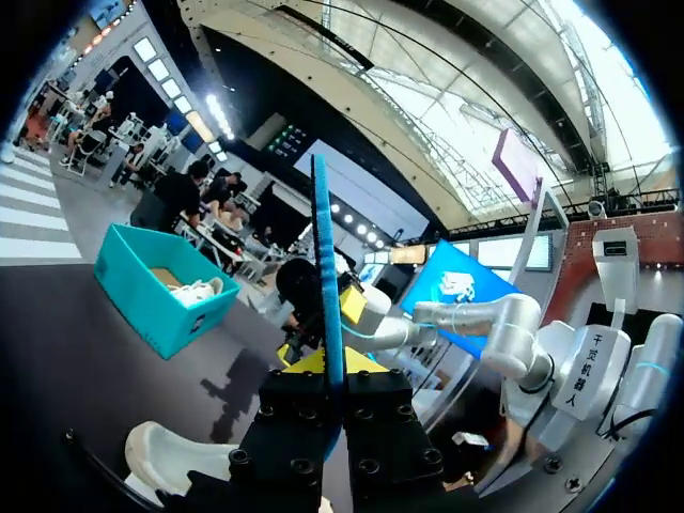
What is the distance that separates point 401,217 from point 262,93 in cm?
596.2

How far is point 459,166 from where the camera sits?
4795 mm

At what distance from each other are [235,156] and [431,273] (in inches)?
272.54

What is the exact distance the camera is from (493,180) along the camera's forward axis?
4.24 metres

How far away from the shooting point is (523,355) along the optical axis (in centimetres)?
34.0

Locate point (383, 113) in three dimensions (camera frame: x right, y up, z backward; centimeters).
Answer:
(114.4, 389.0, -494.0)

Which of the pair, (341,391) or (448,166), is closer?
(341,391)

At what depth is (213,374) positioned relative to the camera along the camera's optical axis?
409 millimetres

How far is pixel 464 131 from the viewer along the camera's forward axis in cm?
414.8

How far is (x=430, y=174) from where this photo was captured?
542.3 cm

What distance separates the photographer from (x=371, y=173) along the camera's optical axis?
658.0 cm

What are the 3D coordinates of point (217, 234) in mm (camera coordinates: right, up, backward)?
(-1211, 273, -2006)

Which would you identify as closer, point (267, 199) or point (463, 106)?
point (463, 106)

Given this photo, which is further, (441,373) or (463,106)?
(463,106)

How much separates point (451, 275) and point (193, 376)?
1.69 m

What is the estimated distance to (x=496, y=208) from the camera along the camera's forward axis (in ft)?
15.00

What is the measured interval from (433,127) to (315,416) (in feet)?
20.42
